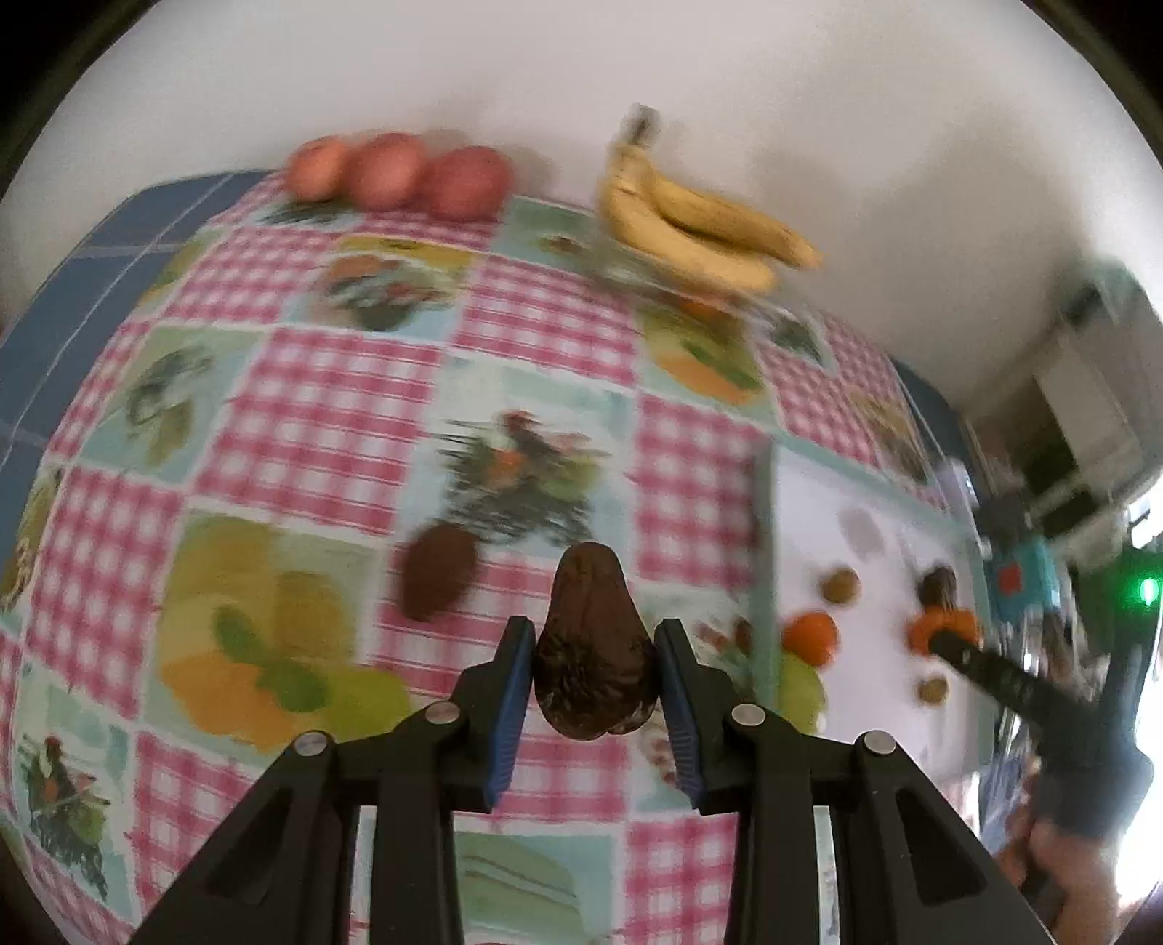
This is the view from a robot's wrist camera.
- I'd like to know the width of the avocado at [593, 655].
- 2.9 cm
- Could you work out the distance between the avocado at [593, 655] and the tablecloth at [304, 408]?
- 20.8 cm
